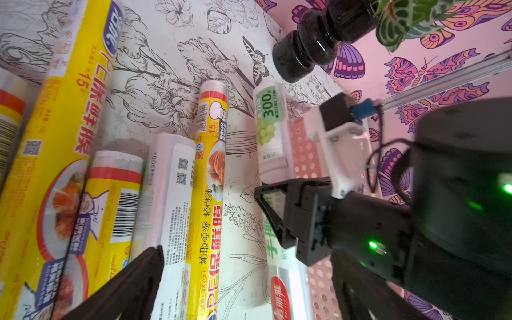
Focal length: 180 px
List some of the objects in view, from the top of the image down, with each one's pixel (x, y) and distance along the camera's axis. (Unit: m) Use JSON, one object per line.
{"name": "green leaf plant", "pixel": [399, 20], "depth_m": 0.208}
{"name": "black vase", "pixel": [316, 39], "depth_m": 0.326}
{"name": "yellow cling film box", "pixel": [39, 200], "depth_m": 0.119}
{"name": "yellow cling film box", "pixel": [100, 242], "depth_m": 0.134}
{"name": "yellow cling film box", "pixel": [200, 301], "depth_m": 0.169}

